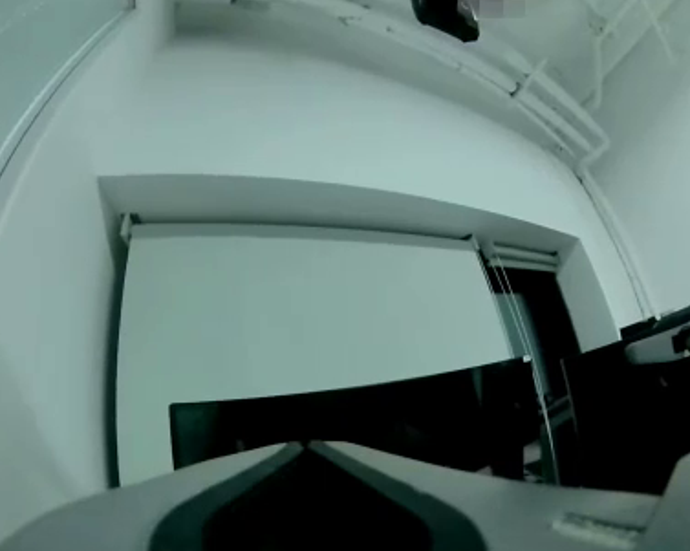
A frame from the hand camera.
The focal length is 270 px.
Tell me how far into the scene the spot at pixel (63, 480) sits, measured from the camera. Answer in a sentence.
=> The depth of the spot at pixel (63, 480) is 246 millimetres.
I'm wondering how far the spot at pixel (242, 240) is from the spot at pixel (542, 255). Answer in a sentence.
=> The distance of the spot at pixel (542, 255) from the spot at pixel (242, 240) is about 1558 millimetres.
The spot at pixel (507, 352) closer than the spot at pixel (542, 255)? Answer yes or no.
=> Yes
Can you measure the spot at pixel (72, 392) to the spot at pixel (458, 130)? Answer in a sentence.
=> As the crow flies, the spot at pixel (72, 392) to the spot at pixel (458, 130) is 1801 millimetres.
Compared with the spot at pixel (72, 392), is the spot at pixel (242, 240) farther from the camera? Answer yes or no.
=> Yes
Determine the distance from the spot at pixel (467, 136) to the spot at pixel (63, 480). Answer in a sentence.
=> The actual distance between the spot at pixel (467, 136) and the spot at pixel (63, 480) is close to 1936 millimetres.
